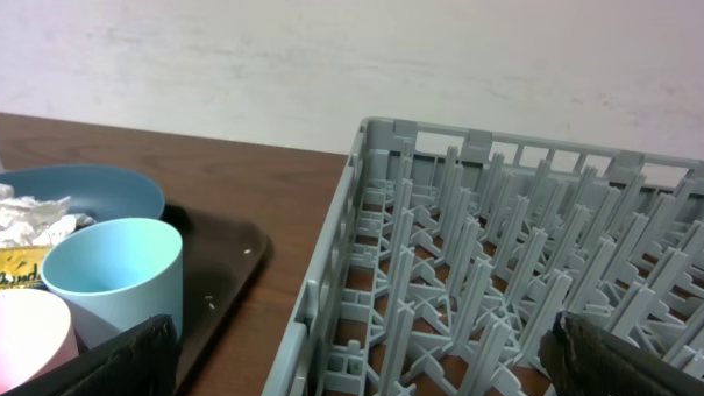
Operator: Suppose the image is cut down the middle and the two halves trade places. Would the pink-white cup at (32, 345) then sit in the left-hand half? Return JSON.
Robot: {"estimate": "no"}
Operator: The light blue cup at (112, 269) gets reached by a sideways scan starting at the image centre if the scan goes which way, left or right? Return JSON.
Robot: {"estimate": "left"}
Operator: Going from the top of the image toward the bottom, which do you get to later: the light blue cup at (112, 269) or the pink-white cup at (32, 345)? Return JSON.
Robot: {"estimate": "the pink-white cup"}
